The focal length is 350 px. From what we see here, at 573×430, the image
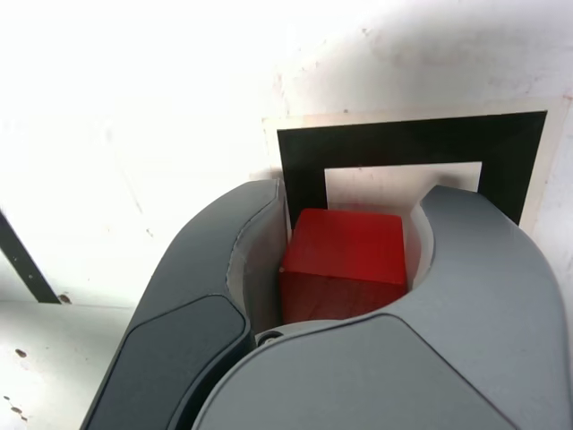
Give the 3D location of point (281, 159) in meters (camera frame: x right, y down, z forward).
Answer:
(-0.001, -0.024, 0.151)

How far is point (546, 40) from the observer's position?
0.364ft

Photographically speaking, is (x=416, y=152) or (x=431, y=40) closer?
(x=431, y=40)

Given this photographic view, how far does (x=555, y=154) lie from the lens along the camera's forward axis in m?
0.128

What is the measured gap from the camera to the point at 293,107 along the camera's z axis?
138 mm

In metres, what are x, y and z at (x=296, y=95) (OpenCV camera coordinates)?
(0.005, -0.046, 0.135)

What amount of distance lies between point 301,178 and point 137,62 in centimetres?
8.2

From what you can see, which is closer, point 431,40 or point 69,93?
point 431,40

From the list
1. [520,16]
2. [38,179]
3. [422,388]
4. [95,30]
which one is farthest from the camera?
[38,179]

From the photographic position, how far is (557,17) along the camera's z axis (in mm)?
108

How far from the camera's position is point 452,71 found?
12.1 centimetres

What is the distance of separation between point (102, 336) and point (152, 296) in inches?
8.36

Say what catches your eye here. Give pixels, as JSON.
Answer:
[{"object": "red cube", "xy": [345, 262]}]

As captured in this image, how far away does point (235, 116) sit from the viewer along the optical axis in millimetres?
144

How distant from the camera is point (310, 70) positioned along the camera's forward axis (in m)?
0.129

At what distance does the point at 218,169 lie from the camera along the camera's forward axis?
0.159 meters

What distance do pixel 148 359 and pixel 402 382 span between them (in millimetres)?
45

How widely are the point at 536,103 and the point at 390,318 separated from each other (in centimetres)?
10.7
